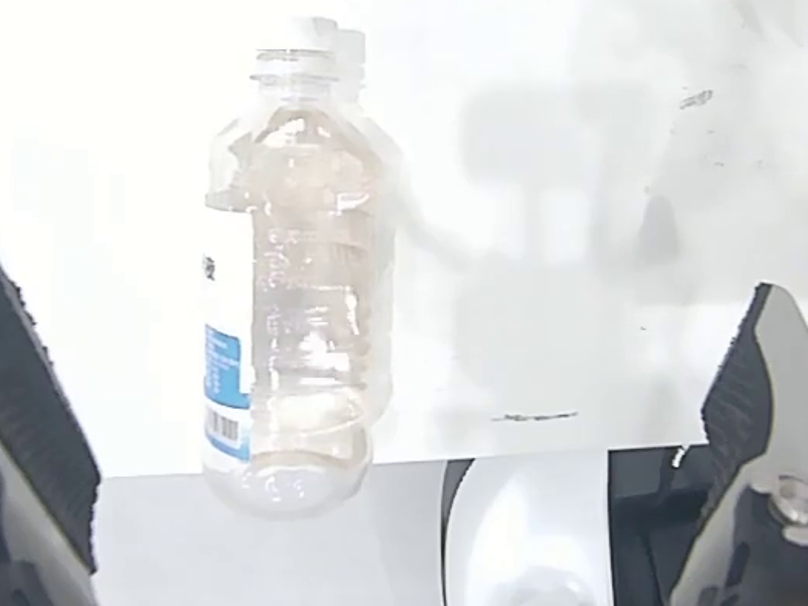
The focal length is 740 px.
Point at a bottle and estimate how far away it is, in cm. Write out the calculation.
Pixel: (295, 222)
Edge pixels: (296, 20), (296, 515)
Size in pixels = 515 - 20 = 495 px
True size ≈ 19.0 cm
Depth = focal length × true size / size in pixels = 740 × 19.0 / 495 = 28.4 cm
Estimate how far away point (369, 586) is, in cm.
105.2
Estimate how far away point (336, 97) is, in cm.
29.6
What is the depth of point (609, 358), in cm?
31.0
